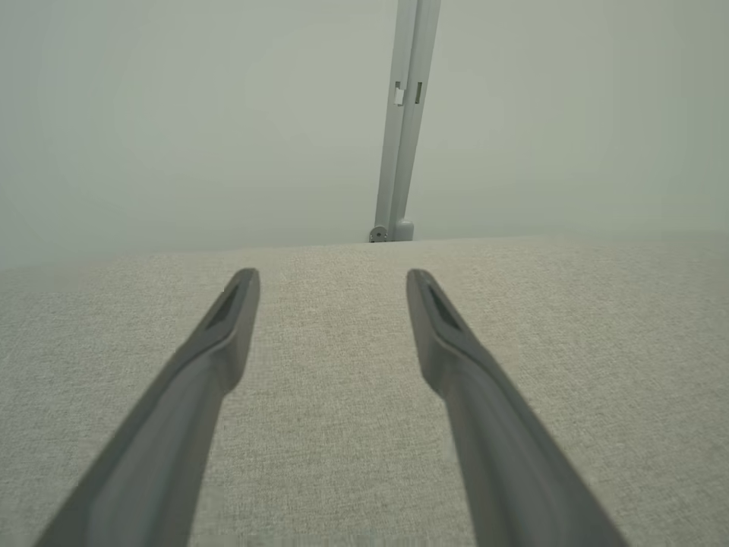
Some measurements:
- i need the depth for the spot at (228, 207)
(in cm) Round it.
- approx. 65 centimetres
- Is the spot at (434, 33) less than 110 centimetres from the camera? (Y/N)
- Y
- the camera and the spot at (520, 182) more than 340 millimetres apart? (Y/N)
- Y
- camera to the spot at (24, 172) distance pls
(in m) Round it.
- approx. 0.53 metres
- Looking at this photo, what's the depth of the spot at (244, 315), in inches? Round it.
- approx. 3 inches
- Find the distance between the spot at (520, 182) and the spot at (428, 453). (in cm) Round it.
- approx. 71 centimetres
